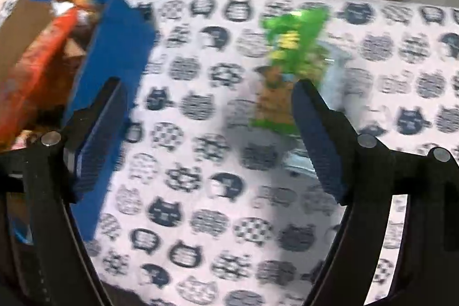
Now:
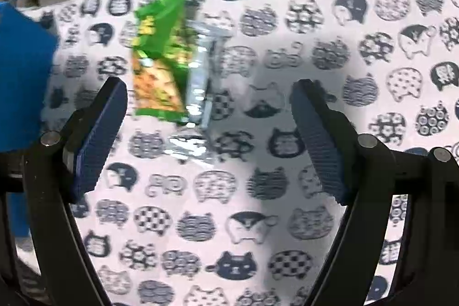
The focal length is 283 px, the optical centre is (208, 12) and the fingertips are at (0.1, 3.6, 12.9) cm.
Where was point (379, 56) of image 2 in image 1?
out of view
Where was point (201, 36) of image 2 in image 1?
[329, 55]
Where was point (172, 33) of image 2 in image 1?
[307, 49]
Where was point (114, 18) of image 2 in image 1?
[230, 23]
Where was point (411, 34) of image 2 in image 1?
out of view
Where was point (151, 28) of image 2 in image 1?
[296, 43]
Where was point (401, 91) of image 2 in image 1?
out of view
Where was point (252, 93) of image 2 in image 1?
[366, 113]
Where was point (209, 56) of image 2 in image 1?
[333, 75]
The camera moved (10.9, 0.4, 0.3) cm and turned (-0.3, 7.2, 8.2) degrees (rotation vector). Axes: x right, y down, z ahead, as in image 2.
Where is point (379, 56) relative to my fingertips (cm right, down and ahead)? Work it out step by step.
In image 1: out of view, so can't triangulate
Depth: about 25.8 cm
Right of the camera: about 18.3 cm
Down from the camera: about 4.7 cm
From the fingertips = (right, down, depth) - fingertips = (18.3, 4.7, 25.8) - (0.1, 3.6, 12.9) = (18.2, 1.1, 12.9) cm
If I closed now, would that point be between the fingertips? no
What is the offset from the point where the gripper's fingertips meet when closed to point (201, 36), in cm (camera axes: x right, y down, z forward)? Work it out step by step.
In image 1: (329, 55)
Lens distortion: too large to triangulate
Depth: about 30.0 cm
Right of the camera = (x - centre x) * depth / focal length = (201 - 208) * 30.0 / 283 = -0.7 cm
Down from the camera = (y - centre y) * depth / focal length = (36 - 12) * 30.0 / 283 = 2.5 cm
From the fingertips = (right, down, depth) - fingertips = (-0.7, 2.5, 30.0) - (0.1, 3.6, 12.9) = (-0.8, -1.1, 17.1) cm
If I closed now, would that point be between the fingertips? no
